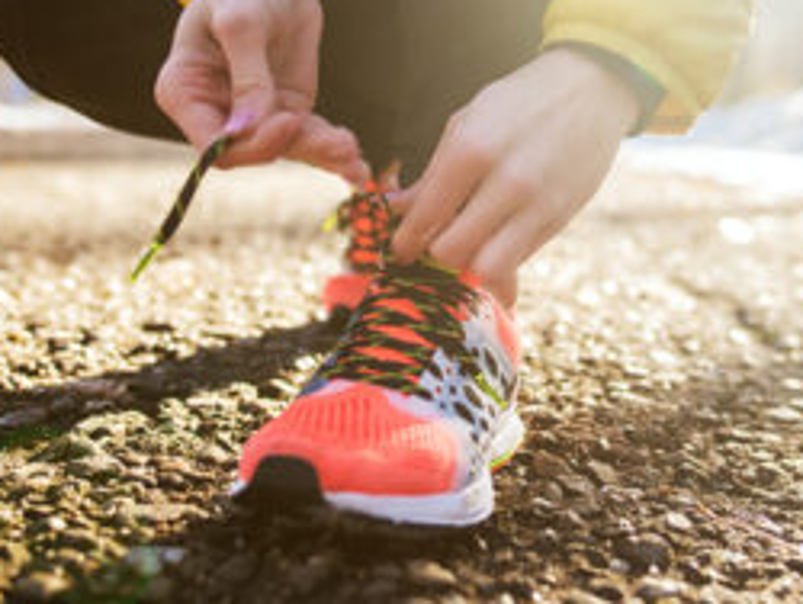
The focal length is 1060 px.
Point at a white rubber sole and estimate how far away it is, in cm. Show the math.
Location: (435, 506)
Endpoints: (236, 496), (521, 441)
Apparent size = sqrt((521 - 236)^2 + (496 - 441)^2) = 290 px
Real size: about 11.0 cm
Depth = focal length * real size / apparent size = 1060 * 11.0 / 290 = 40.2 cm
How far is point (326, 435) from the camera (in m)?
0.395
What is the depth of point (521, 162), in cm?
36.4
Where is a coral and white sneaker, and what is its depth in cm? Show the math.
Location: (399, 409)
Endpoints: (274, 506), (505, 313)
Apparent size = sqrt((505 - 274)^2 + (506 - 313)^2) = 301 px
Real size: about 12.0 cm
Depth = focal length * real size / apparent size = 1060 * 12.0 / 301 = 42.3 cm
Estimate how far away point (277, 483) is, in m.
0.384
